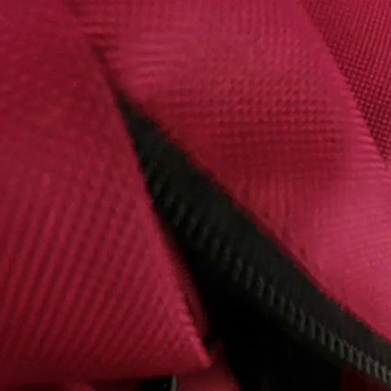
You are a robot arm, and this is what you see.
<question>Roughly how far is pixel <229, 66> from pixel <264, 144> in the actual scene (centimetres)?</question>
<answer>1.3 cm.</answer>
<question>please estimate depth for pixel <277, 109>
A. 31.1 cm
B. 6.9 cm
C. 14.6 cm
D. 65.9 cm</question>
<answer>B</answer>
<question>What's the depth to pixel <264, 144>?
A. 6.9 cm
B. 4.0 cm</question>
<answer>A</answer>
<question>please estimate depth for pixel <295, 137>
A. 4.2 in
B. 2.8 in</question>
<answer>B</answer>
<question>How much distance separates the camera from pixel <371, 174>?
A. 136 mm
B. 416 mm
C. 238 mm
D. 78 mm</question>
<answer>D</answer>
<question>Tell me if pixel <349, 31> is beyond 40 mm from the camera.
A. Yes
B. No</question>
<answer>A</answer>
